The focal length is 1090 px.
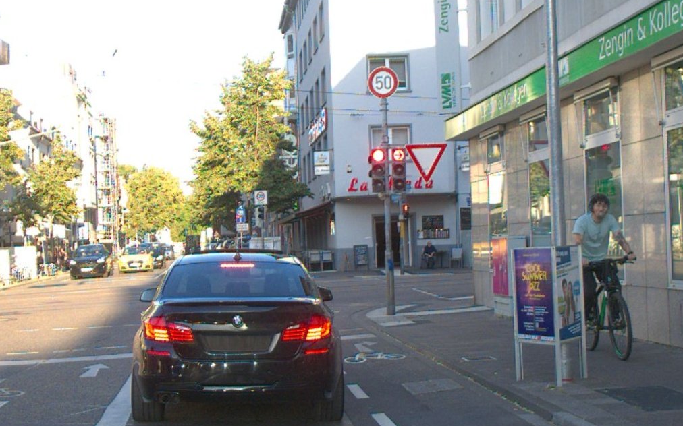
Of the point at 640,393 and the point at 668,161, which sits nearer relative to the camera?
the point at 640,393

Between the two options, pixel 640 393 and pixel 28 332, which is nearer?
pixel 640 393

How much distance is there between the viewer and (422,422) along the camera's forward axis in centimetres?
920

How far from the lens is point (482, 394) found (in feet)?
34.3

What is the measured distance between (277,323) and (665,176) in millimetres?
6297

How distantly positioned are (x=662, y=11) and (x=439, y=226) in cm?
3888

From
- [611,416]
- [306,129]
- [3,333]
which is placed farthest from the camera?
[306,129]

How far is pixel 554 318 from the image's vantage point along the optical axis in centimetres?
1042

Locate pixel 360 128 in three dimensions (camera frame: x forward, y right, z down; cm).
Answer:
(5059, 85, -372)

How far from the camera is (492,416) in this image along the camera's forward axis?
9254 millimetres

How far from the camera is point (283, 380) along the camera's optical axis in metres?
8.74

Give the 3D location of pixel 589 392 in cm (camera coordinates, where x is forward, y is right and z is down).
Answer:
(971, 218, 151)

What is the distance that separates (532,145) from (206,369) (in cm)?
1387

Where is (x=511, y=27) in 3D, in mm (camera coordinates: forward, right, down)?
(19635, 2989, -3117)

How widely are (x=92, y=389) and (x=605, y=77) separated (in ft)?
25.3

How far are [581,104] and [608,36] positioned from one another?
2455 millimetres

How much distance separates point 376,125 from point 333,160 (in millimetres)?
2541

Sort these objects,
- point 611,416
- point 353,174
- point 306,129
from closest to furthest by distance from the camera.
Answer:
point 611,416 → point 353,174 → point 306,129

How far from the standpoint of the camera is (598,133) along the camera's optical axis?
50.5 ft

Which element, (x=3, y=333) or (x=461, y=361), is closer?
(x=461, y=361)

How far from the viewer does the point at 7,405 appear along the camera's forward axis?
10.7m

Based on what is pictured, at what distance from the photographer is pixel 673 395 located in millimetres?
9428

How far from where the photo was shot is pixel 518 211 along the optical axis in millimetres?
19388
